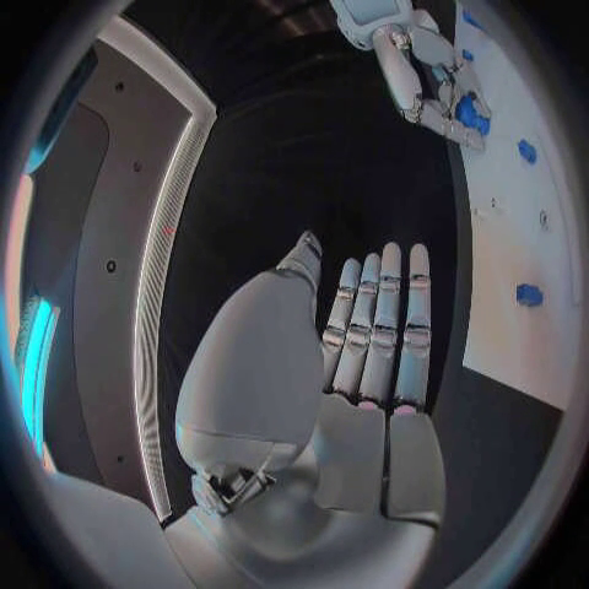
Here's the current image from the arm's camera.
Now find how far the spot at pixel [167, 152] is from the spot at pixel [171, 200]. In inches, please. Leave out the unit. -> 18.9
How far is the spot at pixel [167, 183] away from the spot at pixel [167, 210] (inches)? Leave out the unit. -> 9.1
Any idea how far the spot at pixel [201, 128] is from the spot at pixel [158, 298] (inches)? Leave out the unit. -> 55.4
Estimate depth: the spot at pixel [167, 183]. In inches, please. Leave out the unit. -> 43.7
Need depth of the spot at pixel [158, 298] from the camera. In inches, please. Leave out the unit. -> 41.6
Camera-to-spot at pixel [171, 200] range (inches)? Leave out the unit. -> 44.2
